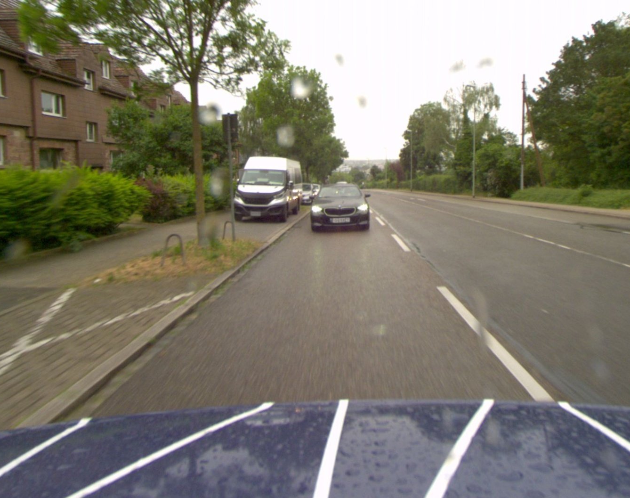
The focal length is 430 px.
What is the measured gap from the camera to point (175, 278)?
751 cm

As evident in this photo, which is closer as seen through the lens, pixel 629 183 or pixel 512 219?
pixel 512 219

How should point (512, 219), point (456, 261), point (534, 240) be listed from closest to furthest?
point (456, 261) < point (534, 240) < point (512, 219)

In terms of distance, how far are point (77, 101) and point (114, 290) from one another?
760 inches

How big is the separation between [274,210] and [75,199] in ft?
24.0

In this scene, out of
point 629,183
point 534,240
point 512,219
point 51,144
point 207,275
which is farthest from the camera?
point 629,183

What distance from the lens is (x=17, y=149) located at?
18448 millimetres

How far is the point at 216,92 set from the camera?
757 centimetres

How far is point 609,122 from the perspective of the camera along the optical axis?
87.4ft

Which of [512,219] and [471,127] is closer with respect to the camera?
[512,219]

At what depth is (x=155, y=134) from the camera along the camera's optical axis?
20140mm

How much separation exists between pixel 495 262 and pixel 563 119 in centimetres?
3334

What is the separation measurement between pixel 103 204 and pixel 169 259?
3.65 meters

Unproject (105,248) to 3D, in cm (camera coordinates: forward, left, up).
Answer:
(1084, 499, 9)

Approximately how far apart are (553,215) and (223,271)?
55.2ft

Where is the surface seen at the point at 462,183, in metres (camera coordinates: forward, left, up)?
(47.13, -16.90, 7.52)

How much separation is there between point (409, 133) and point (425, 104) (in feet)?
18.5

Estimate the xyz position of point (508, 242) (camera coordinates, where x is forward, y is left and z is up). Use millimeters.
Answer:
(10613, -4925, 183)

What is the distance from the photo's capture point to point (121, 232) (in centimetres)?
1299

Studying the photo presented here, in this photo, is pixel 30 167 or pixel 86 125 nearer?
pixel 30 167

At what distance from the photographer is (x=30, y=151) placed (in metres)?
19.2

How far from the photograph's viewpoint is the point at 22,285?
723cm

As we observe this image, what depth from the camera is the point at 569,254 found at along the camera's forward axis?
347 inches
